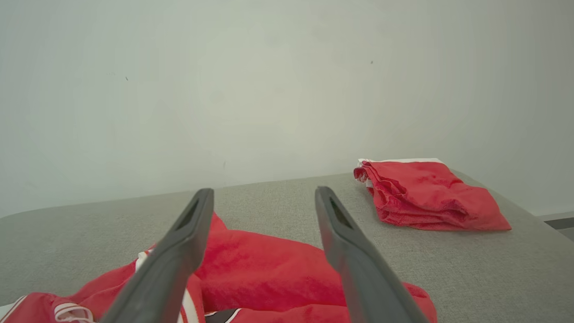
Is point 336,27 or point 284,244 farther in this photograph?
point 336,27

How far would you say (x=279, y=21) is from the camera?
1.817 feet

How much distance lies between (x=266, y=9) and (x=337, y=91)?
9.28 inches

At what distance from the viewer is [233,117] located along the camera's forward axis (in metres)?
0.618

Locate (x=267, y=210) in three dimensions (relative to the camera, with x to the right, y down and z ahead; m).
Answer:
(-0.031, 0.076, 0.394)

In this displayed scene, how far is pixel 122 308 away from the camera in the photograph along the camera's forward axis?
56mm

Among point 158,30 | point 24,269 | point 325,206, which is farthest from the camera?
point 158,30

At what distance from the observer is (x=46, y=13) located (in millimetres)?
526

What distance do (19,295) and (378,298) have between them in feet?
1.381

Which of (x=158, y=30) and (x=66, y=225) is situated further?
(x=158, y=30)

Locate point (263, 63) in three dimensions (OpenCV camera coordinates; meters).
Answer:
(-0.053, -0.220, 0.579)

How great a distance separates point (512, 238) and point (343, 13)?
1.635 feet

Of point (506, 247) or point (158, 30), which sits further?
point (158, 30)

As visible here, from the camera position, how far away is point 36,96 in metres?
0.583

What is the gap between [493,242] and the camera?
0.992ft

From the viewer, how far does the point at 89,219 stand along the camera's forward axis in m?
0.434

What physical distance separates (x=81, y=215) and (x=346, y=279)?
561 mm

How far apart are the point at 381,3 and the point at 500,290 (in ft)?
1.806

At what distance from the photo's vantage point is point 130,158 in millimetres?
644

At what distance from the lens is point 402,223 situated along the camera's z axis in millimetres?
324

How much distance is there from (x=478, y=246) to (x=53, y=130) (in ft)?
2.941

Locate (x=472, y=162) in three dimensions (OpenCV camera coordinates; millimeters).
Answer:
(480, 4, 680)

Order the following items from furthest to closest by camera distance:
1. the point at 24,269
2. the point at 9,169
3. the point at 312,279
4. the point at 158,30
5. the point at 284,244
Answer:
the point at 9,169 > the point at 158,30 > the point at 24,269 > the point at 284,244 > the point at 312,279
